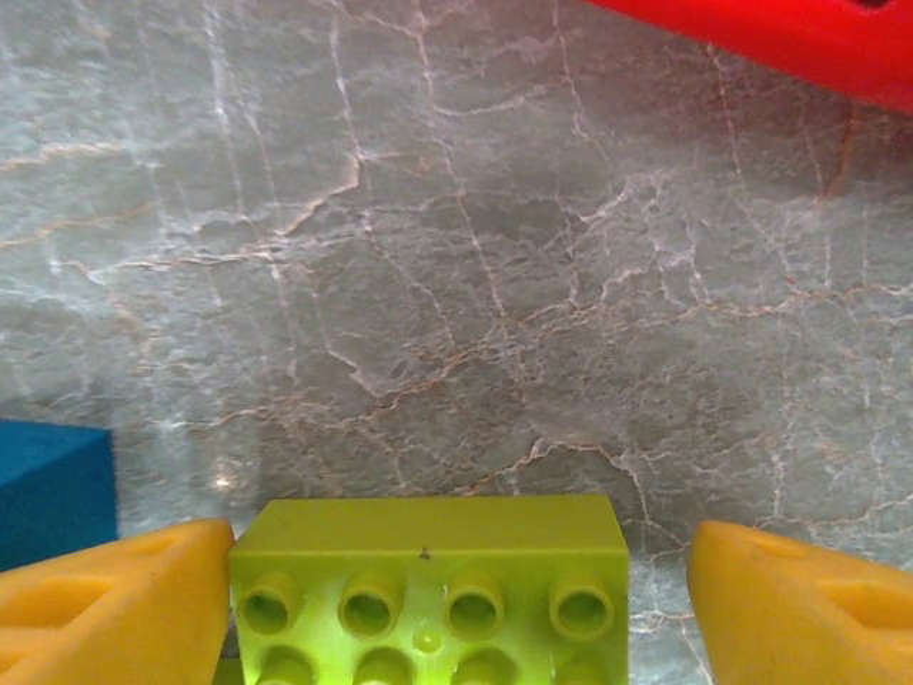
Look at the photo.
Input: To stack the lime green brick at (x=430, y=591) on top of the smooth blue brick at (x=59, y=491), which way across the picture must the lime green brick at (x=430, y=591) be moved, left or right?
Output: Left.
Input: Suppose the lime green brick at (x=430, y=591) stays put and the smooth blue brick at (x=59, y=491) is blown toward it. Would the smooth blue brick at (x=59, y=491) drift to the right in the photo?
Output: Yes.
